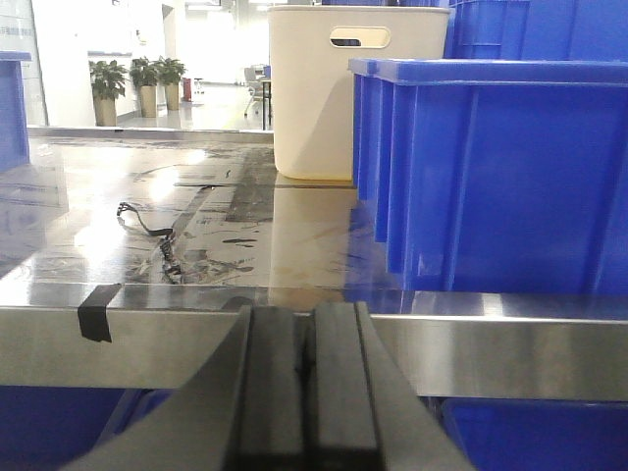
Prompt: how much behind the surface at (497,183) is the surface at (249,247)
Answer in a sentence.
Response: The gap is 133 millimeters.

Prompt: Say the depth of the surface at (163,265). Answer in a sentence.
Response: It's 413 millimeters away.

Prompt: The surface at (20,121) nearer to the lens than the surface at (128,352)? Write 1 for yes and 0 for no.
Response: 0

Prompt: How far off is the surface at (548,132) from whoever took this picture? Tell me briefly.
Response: Maybe 317 millimeters.

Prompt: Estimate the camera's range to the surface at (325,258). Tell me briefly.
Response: 439 millimeters, roughly.

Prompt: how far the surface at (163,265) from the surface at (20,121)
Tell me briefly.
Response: Estimated: 471 millimeters.

